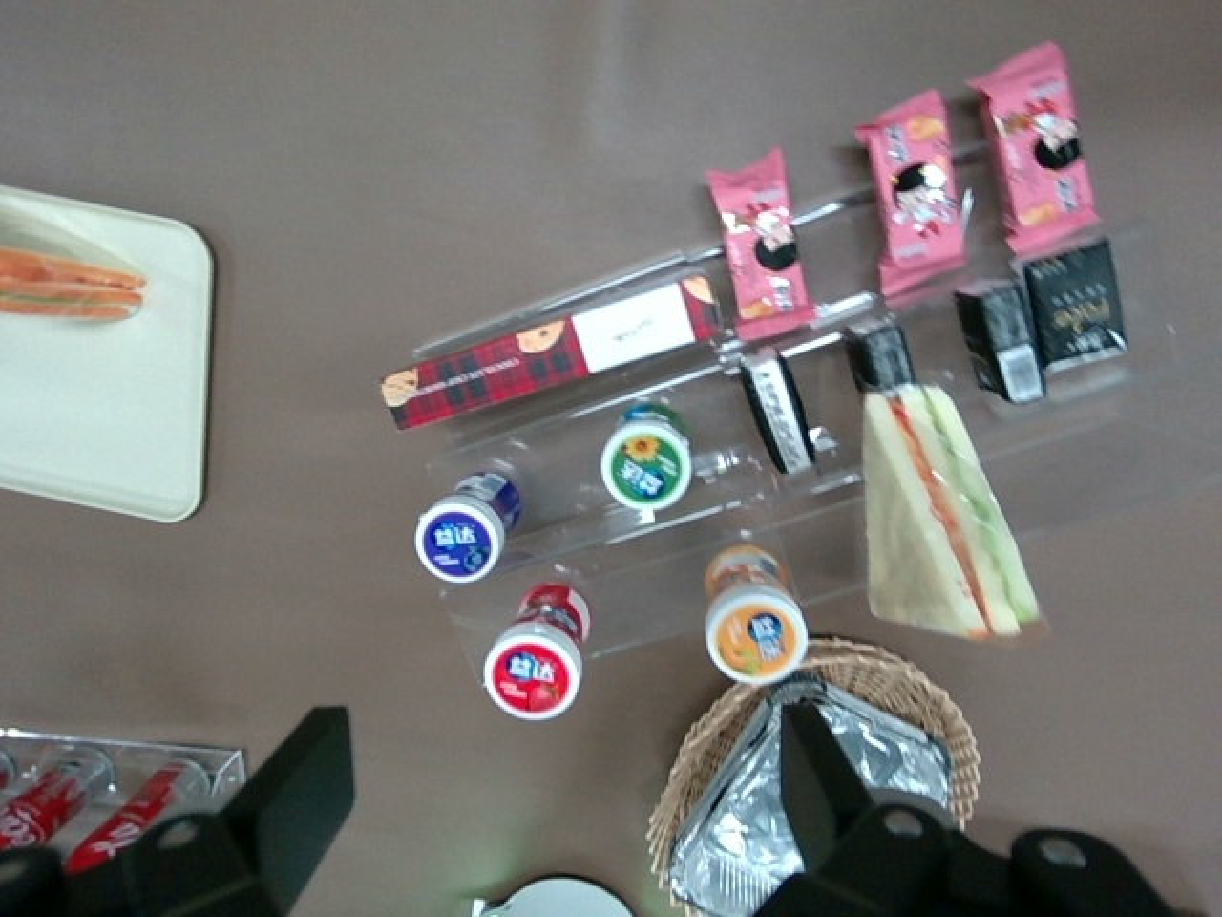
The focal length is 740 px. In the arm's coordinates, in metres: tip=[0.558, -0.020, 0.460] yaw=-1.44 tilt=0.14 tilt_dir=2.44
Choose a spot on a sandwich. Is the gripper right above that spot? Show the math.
Sandwich: pixel (948, 572)
Spot straight below the gripper: (657, 437)
Offset right in the picture ≈ 0.153 m
Offset up in the picture ≈ -0.058 m
Picture right, in the arm's axes = (cos(yaw), sin(yaw)) = (cos(-1.44), sin(-1.44)) = (0.130, -0.991)
Picture up, in the arm's axes = (-sin(yaw), cos(yaw)) = (0.991, 0.130)
Move = offset right × picture right + offset up × picture up = 0.153 × (0.130, -0.991) + (-0.058) × (0.991, 0.130) = (-0.038, -0.159) m
Target = tip + move = (0.558, -0.020) + (-0.038, -0.159) = (0.520, -0.179) m
Distance to move = √((-0.038)² + (-0.159)²) = 0.163 m
Lined up (within 0.02 m)? 0.163 ≥ 0.02, so no
